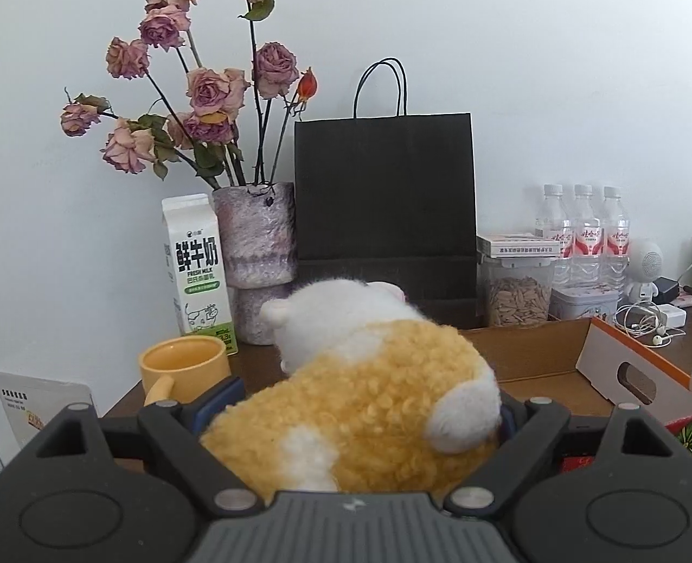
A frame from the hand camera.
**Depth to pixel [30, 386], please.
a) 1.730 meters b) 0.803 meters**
b

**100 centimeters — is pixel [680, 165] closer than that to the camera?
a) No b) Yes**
b

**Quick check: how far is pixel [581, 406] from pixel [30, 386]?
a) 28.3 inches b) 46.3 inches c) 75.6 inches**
b

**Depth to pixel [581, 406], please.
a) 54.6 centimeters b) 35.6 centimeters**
b

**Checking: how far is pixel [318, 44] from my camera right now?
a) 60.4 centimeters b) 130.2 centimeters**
a

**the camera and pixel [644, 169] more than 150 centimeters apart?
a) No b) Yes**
a

